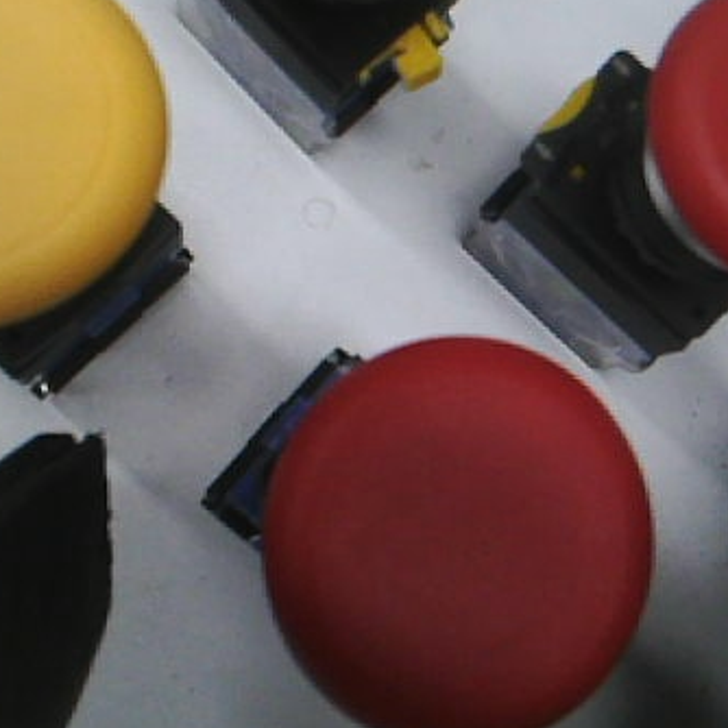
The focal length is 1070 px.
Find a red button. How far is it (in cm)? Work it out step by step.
Location: (456, 541)
Endpoints: (264, 543), (650, 543)
Apparent span = 650 - 264 = 386 px
True span ≈ 3.7 cm
Distance = focal length × true span / apparent span = 1070 × 3.7 / 386 = 10.3 cm
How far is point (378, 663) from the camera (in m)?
0.096
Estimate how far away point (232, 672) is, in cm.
16.4
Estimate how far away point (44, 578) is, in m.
0.096
